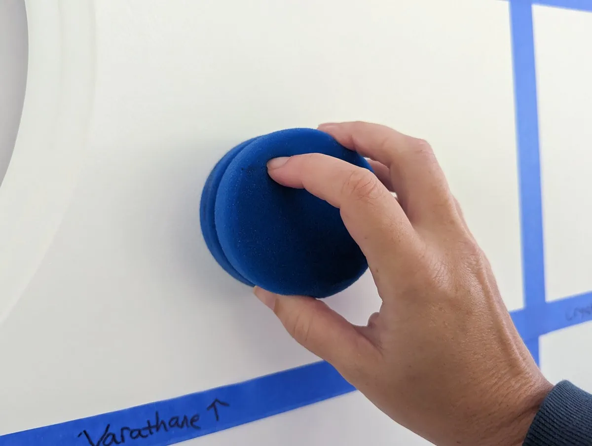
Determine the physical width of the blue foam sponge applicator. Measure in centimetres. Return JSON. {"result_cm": 9.8}
